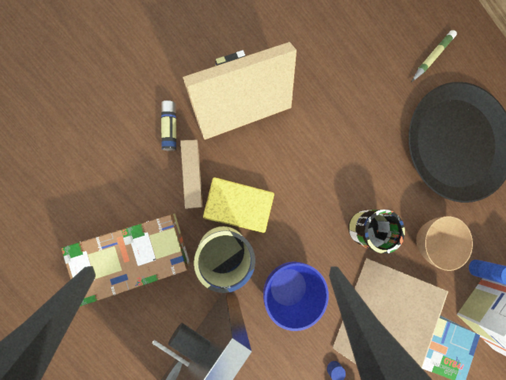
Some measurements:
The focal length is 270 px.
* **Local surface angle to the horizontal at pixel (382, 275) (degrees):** 49
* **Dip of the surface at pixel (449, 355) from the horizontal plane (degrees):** 0
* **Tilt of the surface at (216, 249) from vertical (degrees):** 90
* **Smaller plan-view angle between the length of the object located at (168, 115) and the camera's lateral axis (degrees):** 89
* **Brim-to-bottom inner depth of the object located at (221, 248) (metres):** 0.07
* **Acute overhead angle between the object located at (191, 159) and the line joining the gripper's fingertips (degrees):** 85
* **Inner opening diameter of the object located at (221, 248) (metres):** 0.07
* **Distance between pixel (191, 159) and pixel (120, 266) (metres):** 0.17
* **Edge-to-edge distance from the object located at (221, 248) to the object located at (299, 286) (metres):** 0.03
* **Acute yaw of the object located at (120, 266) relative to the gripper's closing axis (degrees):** 18
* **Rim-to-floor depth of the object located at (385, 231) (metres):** 0.05
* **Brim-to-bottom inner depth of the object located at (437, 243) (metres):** 0.04
